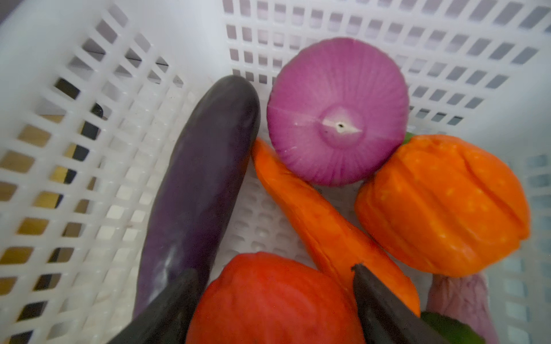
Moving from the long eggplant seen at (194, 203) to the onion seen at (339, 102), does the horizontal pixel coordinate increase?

Yes

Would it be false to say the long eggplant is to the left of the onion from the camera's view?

No

